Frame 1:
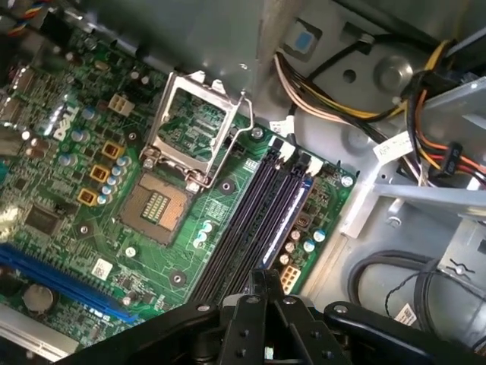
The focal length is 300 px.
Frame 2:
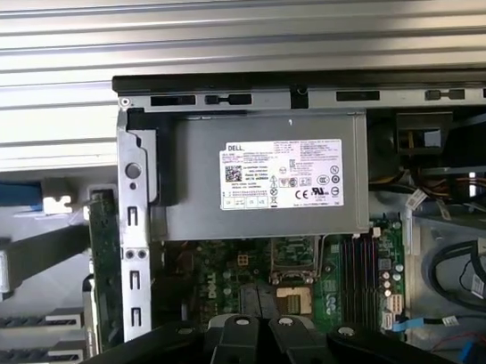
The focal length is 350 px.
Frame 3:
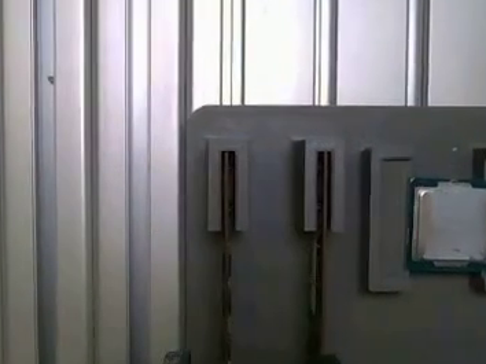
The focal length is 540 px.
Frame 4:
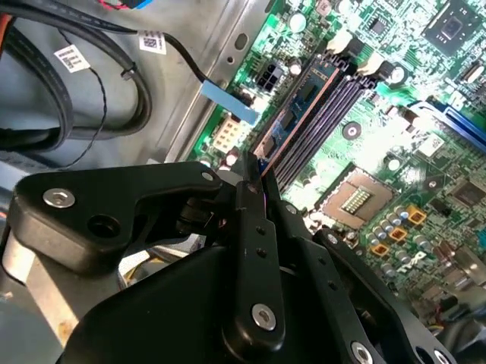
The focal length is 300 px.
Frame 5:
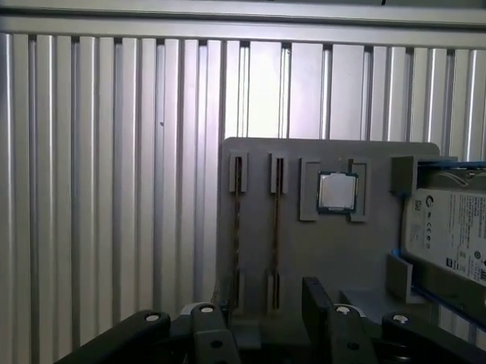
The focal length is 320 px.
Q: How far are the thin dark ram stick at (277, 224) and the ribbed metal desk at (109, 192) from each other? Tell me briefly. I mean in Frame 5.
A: They're about 0.162 meters apart.
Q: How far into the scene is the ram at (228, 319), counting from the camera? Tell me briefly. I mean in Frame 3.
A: The ram at (228, 319) sits about 0.221 meters away.
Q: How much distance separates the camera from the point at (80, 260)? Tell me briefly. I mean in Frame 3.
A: 0.226 meters.
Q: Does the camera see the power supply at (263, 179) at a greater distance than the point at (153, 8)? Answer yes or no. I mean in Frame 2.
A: no
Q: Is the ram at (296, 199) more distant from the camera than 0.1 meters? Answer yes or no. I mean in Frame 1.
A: yes
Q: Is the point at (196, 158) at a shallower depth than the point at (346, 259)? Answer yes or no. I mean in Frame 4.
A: no
